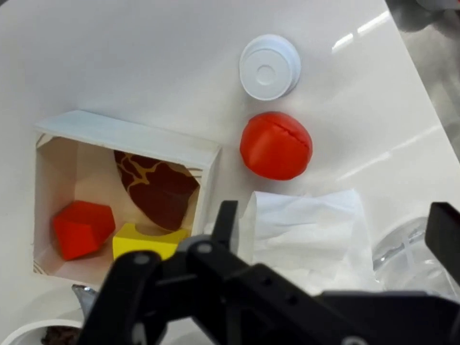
The width across the orange bowl works out to 2.3 inches.
The actual distance between the white napkins @ x=310, y=234 and the orange bowl @ x=276, y=145 is close to 3.0 inches.
